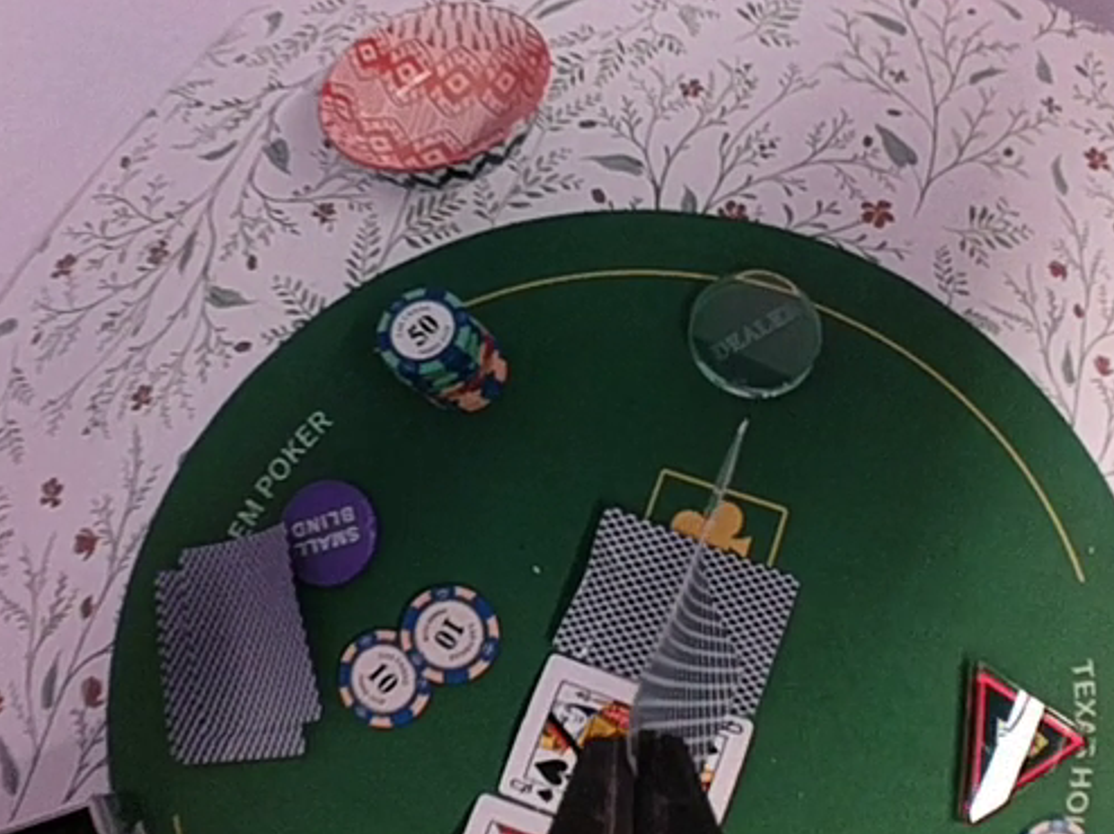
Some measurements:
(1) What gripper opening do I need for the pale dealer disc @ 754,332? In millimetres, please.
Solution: 60 millimetres
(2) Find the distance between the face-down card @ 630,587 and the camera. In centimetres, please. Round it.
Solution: 30 centimetres
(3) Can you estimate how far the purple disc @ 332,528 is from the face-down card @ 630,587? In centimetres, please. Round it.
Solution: 13 centimetres
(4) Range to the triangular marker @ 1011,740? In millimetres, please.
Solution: 269 millimetres
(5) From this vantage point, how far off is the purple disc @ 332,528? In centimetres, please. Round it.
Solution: 31 centimetres
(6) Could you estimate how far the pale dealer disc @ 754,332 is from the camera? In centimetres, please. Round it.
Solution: 34 centimetres
